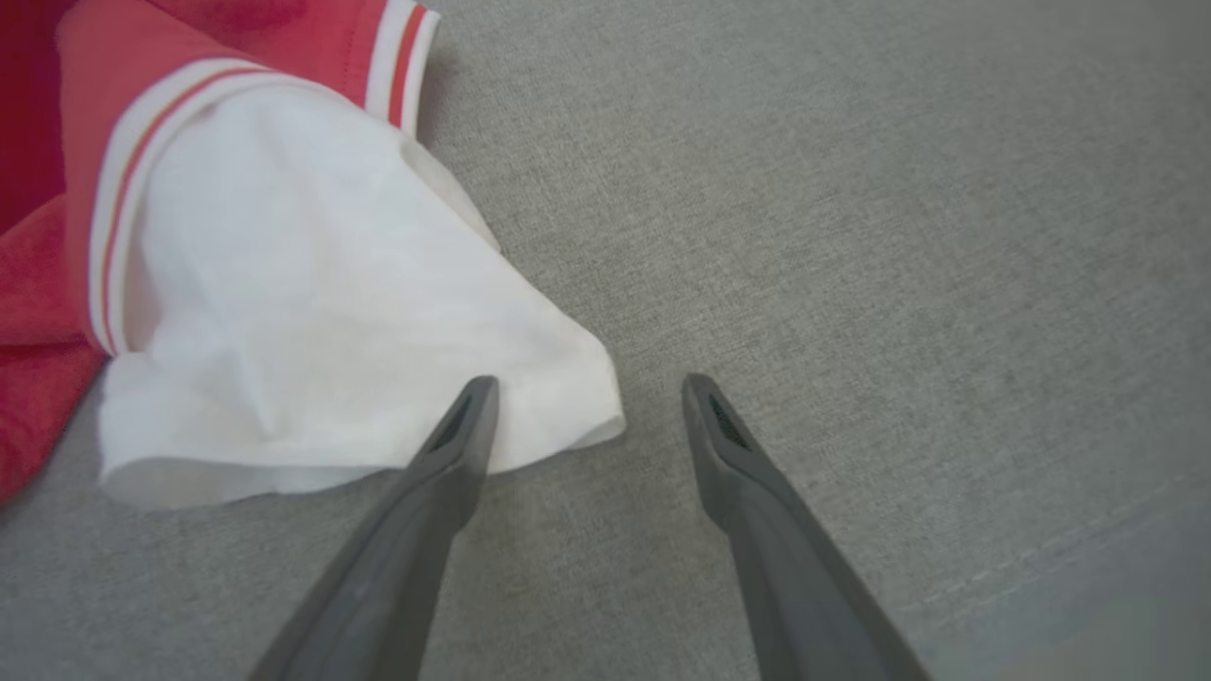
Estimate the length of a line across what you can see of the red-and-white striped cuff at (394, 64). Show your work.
Real size ≈ 1.4 cm
Endpoints: (370, 59), (422, 71)
Size in the image = √((422 − 370)² + (71 − 59)²) = 53 px
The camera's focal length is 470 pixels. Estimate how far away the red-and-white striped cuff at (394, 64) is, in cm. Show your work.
Depth = focal length × real size / size in the image = 470 × 1.4 / 53 = 12.4 cm
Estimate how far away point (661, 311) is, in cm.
11.3
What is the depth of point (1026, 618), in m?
0.095
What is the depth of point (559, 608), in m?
0.098
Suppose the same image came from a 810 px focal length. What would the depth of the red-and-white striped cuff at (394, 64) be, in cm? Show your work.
Depth = focal length × real size / size in the image = 810 × 1.4 / 53 = 21.4 cm
